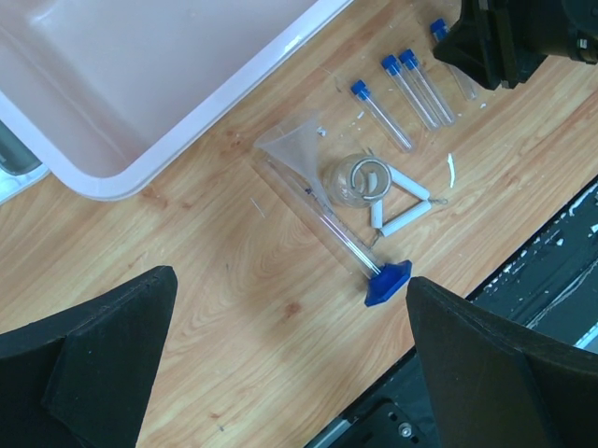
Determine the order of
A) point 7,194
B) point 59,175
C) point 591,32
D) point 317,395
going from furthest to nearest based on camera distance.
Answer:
1. point 317,395
2. point 7,194
3. point 59,175
4. point 591,32

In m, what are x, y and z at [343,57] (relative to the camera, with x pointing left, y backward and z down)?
(-0.042, -0.382, -0.157)

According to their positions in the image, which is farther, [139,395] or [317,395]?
[317,395]

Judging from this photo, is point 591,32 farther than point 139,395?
Yes

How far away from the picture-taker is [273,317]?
392mm

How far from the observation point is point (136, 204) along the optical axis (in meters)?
0.367

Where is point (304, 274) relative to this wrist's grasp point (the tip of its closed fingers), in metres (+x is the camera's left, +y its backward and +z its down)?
(-0.008, -0.244, 0.029)

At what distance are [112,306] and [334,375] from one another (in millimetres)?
342

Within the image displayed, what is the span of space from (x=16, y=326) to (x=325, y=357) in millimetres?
292

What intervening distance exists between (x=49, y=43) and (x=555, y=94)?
0.482 m

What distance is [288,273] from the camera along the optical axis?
39.1 centimetres

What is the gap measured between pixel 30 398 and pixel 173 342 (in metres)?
0.333

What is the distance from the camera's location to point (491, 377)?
8.5 cm

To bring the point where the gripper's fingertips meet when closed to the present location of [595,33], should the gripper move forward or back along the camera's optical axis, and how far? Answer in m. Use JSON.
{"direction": "forward", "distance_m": 0.041}

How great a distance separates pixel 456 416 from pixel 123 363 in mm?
88

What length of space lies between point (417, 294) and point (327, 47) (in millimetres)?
308

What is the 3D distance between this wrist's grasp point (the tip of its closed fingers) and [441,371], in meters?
0.060

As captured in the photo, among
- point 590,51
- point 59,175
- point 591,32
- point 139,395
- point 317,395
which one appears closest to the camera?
point 139,395

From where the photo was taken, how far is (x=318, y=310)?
398mm

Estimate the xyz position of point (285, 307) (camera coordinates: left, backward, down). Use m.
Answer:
(0.013, -0.393, 0.082)

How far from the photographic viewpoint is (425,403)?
418mm

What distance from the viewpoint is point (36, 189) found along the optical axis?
0.355m

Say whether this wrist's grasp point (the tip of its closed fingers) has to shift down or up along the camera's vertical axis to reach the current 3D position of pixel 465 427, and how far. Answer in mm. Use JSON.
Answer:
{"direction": "down", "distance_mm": 29}

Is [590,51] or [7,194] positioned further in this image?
[7,194]

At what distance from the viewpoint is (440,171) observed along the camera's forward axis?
0.402 m

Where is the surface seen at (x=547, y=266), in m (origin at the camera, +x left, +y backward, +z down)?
(-0.261, -0.425, 0.045)

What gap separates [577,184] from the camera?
1.387 feet
